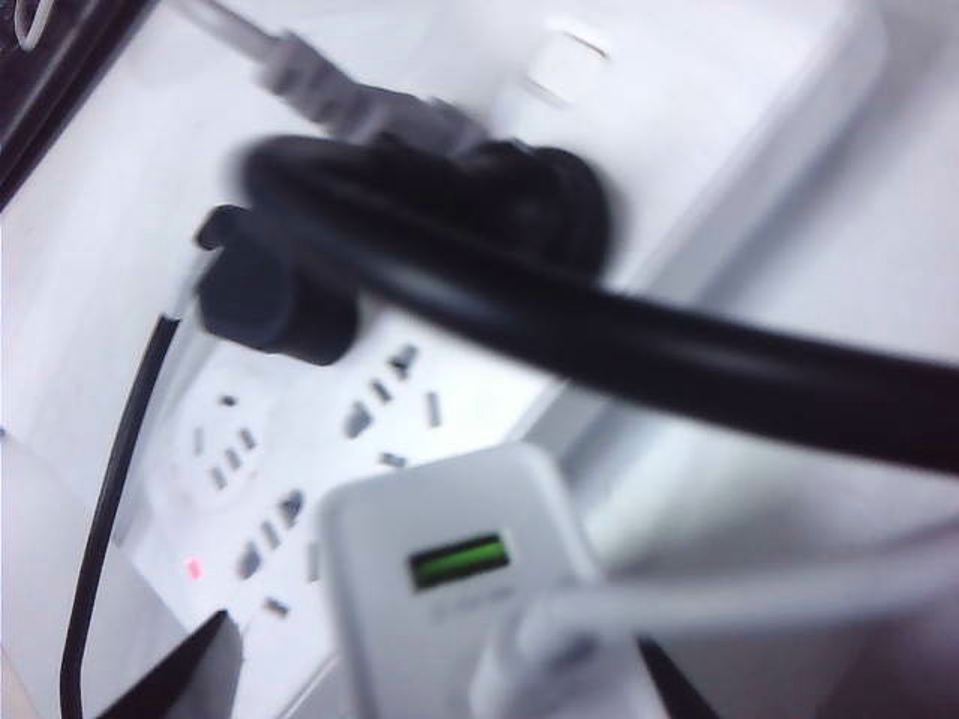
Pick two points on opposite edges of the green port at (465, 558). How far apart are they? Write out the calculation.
Real span ≈ 1.2 cm
Endpoints: (413, 573), (504, 548)
Span in pixels = √((504 - 413)² + (573 - 548)²) = 94 px
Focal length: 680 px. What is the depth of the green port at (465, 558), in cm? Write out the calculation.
Distance from the camera = focal length · real span / span in pixels = 680 · 1.2 / 94 = 8.7 cm
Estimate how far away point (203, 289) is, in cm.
16.1
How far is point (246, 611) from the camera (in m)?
0.155
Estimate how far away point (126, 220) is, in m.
0.302
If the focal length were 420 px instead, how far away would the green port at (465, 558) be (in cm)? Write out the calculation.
Distance from the camera = focal length · real span / span in pixels = 420 · 1.2 / 94 = 5.4 cm
